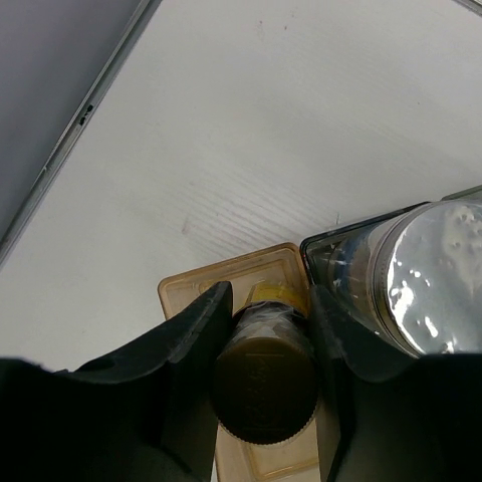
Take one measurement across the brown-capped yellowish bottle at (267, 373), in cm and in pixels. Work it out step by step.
Real span: about 2.4 cm
Edges: (212, 373), (316, 373)
Span in the image = 316 - 212 = 104 px
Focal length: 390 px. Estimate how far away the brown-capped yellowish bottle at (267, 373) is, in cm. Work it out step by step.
Depth = focal length * real span / span in the image = 390 * 2.4 / 104 = 9.0 cm
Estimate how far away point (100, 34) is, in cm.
28.7
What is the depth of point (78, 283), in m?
0.276
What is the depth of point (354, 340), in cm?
9.0
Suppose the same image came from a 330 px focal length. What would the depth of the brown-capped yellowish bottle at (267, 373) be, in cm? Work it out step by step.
Depth = focal length * real span / span in the image = 330 * 2.4 / 104 = 7.6 cm
